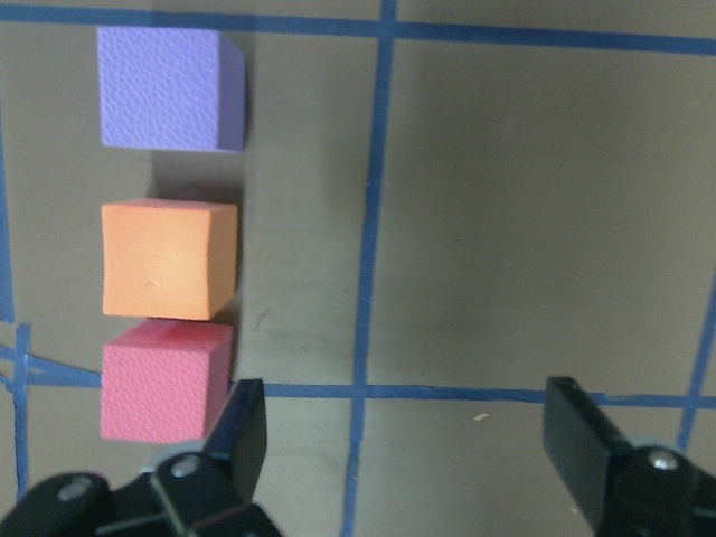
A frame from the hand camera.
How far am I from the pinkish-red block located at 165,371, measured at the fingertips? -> 19.1cm
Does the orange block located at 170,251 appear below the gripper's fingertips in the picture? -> nope
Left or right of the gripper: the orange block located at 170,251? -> left
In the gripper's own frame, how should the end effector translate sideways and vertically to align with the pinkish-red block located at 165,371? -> left: 13.0cm, down: 5.0cm
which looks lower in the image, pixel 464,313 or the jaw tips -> the jaw tips
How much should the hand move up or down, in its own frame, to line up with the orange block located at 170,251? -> up: 2.1cm
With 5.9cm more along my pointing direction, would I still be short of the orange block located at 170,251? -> yep
